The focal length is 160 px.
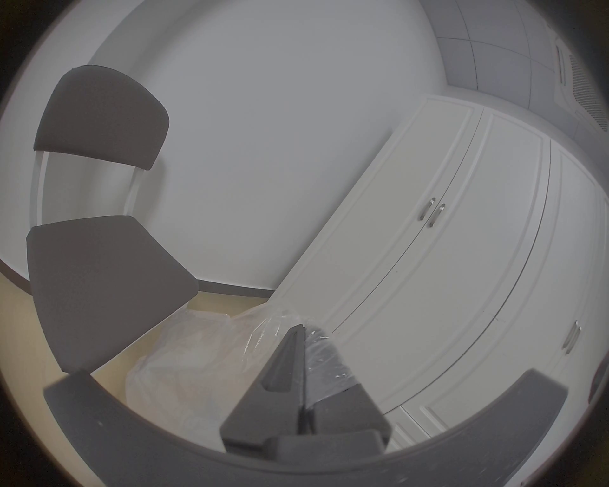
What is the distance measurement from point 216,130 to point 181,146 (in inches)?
5.83

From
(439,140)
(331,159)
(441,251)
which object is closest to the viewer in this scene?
(441,251)

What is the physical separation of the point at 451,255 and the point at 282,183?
0.79 m

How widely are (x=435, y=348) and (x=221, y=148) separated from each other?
3.527ft

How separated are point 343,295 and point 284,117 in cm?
81.1

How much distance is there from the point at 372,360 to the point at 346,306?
239mm

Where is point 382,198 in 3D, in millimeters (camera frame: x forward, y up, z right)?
(672, 203, 349)

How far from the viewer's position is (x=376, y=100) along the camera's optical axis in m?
0.73

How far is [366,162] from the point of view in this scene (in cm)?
98.8

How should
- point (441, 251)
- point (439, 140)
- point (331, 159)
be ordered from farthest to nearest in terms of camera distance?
point (331, 159) → point (439, 140) → point (441, 251)

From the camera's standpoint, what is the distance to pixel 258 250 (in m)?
0.95

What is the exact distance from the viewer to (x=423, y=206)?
0.55 meters

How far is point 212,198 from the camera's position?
0.65 metres

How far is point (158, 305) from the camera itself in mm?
257

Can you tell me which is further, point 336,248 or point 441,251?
point 336,248

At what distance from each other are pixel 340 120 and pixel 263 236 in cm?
76.4

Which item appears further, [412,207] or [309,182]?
[309,182]

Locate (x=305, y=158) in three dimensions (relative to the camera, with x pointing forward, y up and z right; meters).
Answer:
(0.773, 0.437, 0.009)

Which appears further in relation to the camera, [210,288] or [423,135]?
[210,288]

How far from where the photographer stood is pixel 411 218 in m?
0.57

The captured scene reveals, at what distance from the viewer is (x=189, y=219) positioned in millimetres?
642

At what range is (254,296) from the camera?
1.18 metres

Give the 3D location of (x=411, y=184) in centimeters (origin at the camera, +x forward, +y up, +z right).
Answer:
(60.0, 25.9, 46.1)
